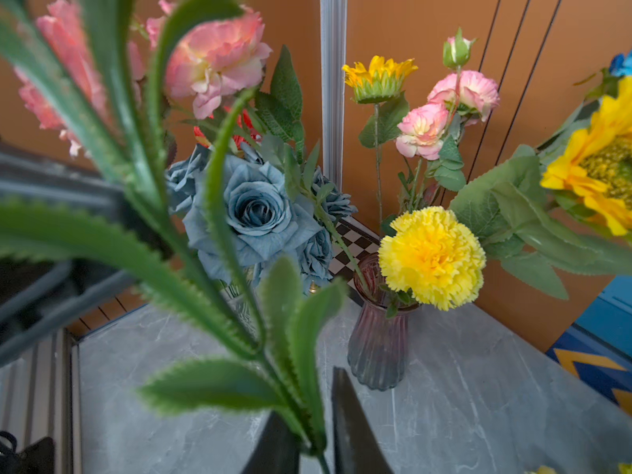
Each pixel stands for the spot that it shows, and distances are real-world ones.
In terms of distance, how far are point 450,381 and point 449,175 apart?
1.139 feet

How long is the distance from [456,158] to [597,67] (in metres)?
0.231

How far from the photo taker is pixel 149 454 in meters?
0.407

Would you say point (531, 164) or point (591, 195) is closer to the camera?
point (591, 195)

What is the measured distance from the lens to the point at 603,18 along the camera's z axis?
30.0 centimetres

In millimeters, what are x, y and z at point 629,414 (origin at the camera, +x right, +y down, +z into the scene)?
(494, 261, 423)

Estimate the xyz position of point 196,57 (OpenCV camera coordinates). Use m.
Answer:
(-0.070, -0.097, 0.153)

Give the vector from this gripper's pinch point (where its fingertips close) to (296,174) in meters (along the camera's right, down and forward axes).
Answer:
(-0.016, -0.094, 0.108)

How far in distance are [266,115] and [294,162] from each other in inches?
1.66

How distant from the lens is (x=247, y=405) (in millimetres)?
68

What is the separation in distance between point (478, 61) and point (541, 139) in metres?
0.149

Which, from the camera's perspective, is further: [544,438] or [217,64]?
[544,438]

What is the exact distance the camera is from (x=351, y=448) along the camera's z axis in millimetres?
62

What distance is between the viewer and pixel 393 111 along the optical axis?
34.6 cm

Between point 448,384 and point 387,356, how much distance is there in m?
0.154

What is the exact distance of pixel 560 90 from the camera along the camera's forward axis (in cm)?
35.2

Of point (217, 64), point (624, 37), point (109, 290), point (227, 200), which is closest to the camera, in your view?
point (109, 290)

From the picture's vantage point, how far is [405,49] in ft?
1.648

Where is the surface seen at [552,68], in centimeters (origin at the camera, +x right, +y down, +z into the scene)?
(31.8, -21.1, 35.0)

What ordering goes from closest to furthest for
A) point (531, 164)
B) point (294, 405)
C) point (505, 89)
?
1. point (294, 405)
2. point (531, 164)
3. point (505, 89)

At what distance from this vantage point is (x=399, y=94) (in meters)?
0.326

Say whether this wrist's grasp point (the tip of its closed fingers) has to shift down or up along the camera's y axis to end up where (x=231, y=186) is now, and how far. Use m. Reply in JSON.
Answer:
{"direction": "up", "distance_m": 0.082}

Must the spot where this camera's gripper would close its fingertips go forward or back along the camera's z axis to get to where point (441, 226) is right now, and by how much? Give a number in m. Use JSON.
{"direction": "forward", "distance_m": 0.096}

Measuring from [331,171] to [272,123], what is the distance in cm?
61.0

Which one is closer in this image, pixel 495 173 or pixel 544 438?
pixel 495 173

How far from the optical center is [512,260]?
0.835ft

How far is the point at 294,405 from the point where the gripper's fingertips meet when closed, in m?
0.023
